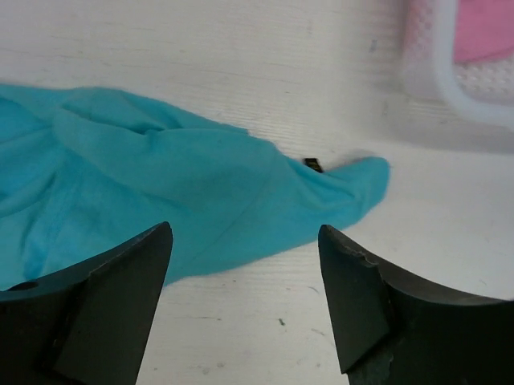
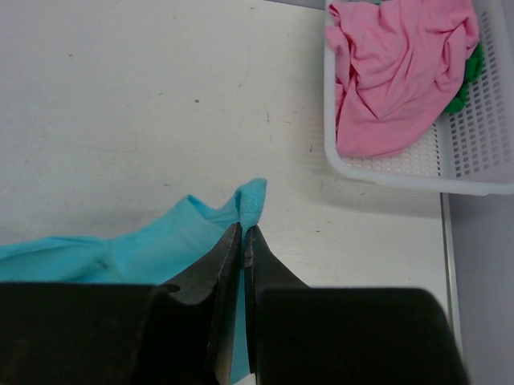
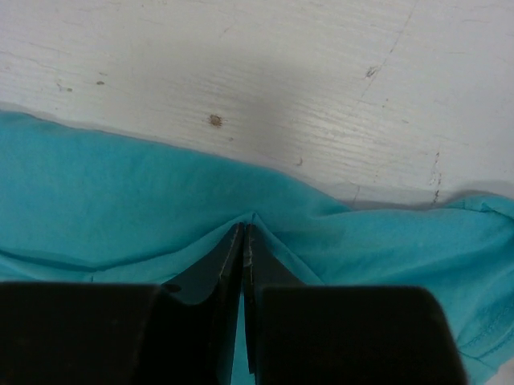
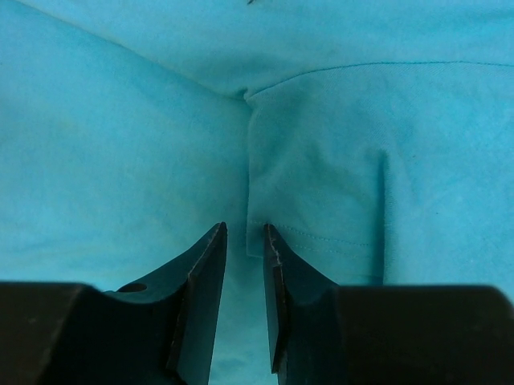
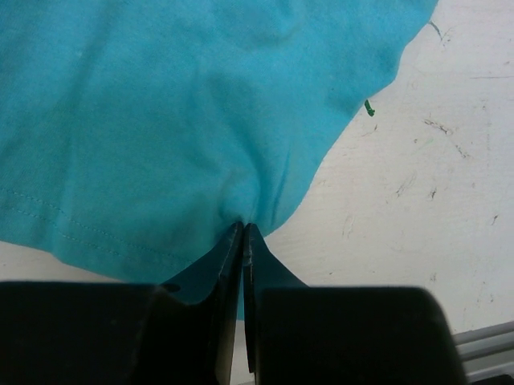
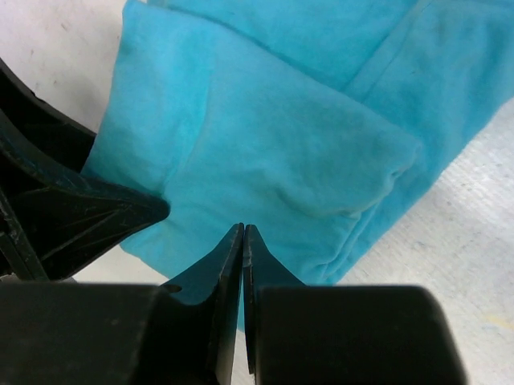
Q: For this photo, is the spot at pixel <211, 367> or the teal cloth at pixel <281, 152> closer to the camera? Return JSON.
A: {"value": "spot at pixel <211, 367>"}
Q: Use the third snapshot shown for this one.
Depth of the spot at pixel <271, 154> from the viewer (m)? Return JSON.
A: {"value_m": 0.149}
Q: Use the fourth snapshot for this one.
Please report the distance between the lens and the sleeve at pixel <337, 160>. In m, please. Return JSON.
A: {"value_m": 0.123}
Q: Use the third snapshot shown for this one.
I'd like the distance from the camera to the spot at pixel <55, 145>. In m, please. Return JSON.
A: {"value_m": 0.144}
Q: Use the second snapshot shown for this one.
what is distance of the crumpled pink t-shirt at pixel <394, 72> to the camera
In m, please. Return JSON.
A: {"value_m": 0.441}
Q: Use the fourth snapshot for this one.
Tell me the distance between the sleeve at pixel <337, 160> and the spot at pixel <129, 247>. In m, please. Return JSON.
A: {"value_m": 0.115}
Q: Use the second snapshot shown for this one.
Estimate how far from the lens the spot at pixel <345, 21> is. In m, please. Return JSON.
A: {"value_m": 0.409}
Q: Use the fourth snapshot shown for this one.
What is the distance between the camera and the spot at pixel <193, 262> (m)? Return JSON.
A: {"value_m": 0.098}
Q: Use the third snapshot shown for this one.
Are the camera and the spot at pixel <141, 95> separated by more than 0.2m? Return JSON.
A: {"value": false}
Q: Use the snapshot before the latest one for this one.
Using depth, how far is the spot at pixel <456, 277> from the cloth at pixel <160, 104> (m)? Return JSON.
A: {"value_m": 0.195}
